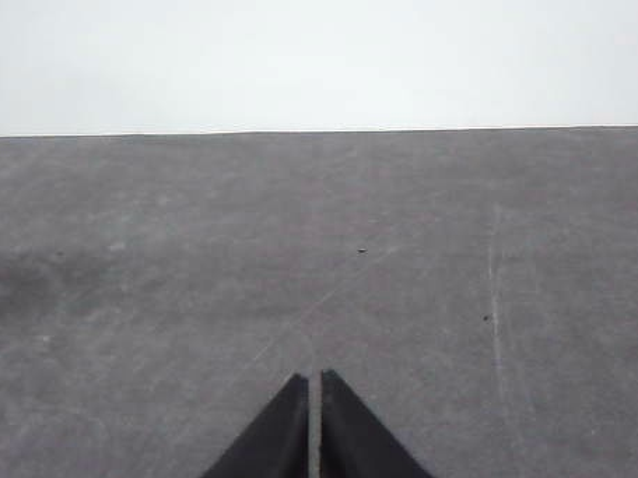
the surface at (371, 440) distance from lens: 96 millimeters
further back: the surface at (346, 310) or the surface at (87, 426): the surface at (346, 310)
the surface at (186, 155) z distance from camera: 666 millimeters
